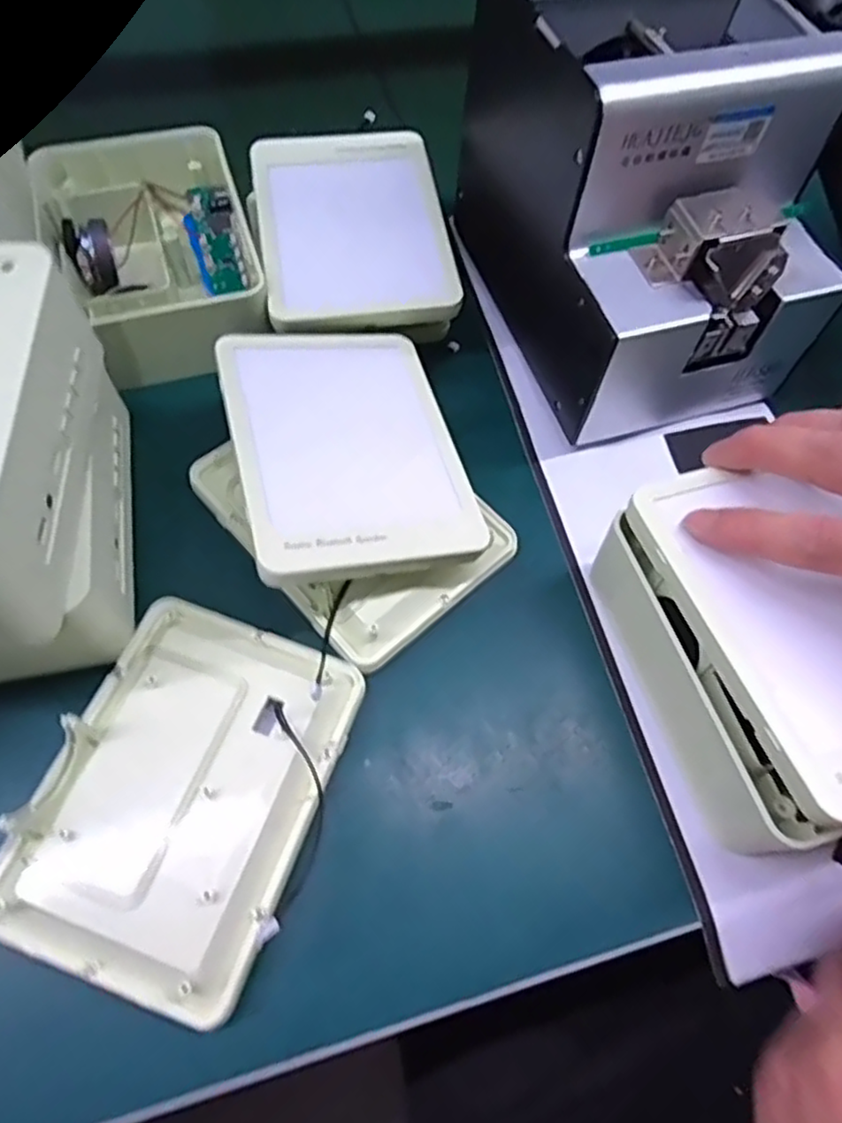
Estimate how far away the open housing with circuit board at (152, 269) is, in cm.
37.8
